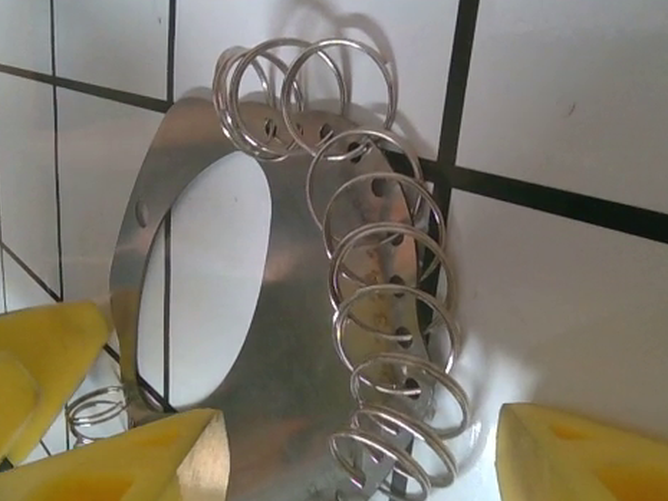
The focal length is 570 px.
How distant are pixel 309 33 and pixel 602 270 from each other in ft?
0.249

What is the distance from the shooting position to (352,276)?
114mm

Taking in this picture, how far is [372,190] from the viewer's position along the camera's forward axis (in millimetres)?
110

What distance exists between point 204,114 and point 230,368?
7.1cm

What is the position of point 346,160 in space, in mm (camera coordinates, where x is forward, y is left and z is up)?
(114, -3, 18)

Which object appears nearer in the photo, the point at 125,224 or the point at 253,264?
the point at 253,264

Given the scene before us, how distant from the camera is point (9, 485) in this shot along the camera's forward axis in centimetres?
6.9

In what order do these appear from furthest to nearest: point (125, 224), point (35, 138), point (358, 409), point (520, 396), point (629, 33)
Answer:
point (35, 138), point (125, 224), point (358, 409), point (520, 396), point (629, 33)

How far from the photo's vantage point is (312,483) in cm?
13.6

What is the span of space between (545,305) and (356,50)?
0.060 m

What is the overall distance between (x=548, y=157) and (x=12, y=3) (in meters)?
0.273

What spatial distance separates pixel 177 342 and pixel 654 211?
0.148 m

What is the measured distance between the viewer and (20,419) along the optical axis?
0.134m

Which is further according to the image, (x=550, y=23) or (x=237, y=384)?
(x=237, y=384)

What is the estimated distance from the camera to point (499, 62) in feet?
0.290

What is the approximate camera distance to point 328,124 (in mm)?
117

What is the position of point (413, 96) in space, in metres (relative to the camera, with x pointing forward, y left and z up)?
(0.102, -0.014, 0.028)

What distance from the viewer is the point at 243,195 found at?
145 mm

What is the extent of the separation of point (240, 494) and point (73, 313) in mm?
96

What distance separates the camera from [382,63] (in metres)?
0.105

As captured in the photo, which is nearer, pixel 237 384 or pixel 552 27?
pixel 552 27

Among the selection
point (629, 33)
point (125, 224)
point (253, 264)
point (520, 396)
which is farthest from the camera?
point (125, 224)

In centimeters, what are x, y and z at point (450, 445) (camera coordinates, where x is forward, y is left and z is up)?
(10.8, -2.2, -3.7)
